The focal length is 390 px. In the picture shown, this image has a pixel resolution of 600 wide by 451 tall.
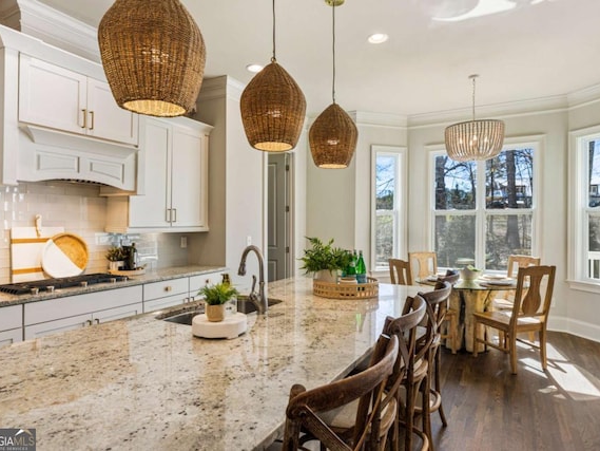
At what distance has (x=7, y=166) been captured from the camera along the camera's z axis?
8.30 ft

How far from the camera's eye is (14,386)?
1163 mm

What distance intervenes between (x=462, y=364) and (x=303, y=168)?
10.9 feet

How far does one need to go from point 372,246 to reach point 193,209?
8.74 feet

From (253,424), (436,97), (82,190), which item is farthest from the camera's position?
(436,97)

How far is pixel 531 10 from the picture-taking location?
111 inches

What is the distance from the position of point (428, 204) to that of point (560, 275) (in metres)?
1.84

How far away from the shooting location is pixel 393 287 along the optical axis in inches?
114

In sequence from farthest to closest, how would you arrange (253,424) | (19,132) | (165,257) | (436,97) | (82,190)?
(436,97) → (165,257) → (82,190) → (19,132) → (253,424)

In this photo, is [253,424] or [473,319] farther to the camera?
[473,319]

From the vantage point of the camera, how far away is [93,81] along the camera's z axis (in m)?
3.02

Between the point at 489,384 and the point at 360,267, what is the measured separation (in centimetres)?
162

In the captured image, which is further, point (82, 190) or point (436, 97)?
point (436, 97)

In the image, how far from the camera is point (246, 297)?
94.6 inches

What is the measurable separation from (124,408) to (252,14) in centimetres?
280

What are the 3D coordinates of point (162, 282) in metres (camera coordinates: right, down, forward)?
(-1.17, 0.49, 3.39)

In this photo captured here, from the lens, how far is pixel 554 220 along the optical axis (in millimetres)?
4870

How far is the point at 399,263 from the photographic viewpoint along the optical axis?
14.6 feet

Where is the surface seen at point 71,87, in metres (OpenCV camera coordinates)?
(-1.65, -1.00, 2.87)

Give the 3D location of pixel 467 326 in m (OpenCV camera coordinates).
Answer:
(1.74, 1.05, 4.06)

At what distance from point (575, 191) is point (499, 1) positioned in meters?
2.99

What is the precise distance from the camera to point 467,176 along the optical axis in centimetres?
548

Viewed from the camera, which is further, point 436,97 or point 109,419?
point 436,97
